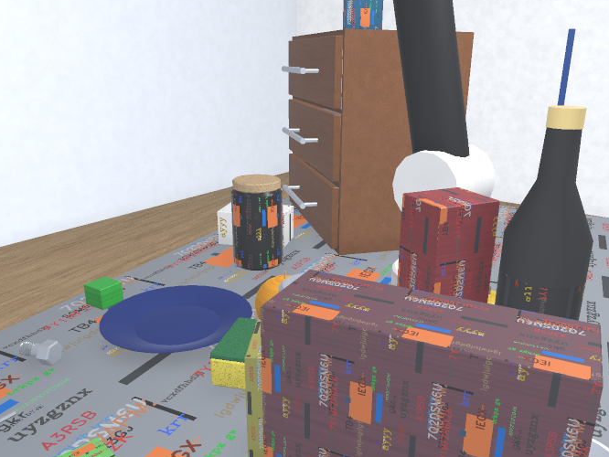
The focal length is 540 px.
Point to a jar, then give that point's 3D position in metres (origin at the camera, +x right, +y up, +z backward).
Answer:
[257, 221], at (-0.076, 0.011, -0.868)

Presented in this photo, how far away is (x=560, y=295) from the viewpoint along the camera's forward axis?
1.531 feet

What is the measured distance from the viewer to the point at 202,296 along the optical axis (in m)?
0.775

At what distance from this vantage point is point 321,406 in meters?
0.288

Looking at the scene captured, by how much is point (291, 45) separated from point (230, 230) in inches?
17.55

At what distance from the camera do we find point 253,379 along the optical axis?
0.427m

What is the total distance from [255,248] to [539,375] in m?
0.678

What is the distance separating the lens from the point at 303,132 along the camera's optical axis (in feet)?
3.684

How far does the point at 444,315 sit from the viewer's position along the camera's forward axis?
27.6 cm

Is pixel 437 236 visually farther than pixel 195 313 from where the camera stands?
No

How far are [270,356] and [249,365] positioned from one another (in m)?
0.136

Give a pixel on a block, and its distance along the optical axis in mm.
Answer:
(103,292), 755 mm

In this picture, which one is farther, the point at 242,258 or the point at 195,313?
the point at 242,258

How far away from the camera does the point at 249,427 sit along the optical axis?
44.1 cm

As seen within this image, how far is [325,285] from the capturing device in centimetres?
31.3

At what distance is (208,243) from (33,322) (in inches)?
14.43

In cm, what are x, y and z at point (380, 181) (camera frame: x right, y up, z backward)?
(13.5, 8.3, -94.8)

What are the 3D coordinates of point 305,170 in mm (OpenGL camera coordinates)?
(3, 121, -1123)

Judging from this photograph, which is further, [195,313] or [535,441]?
[195,313]
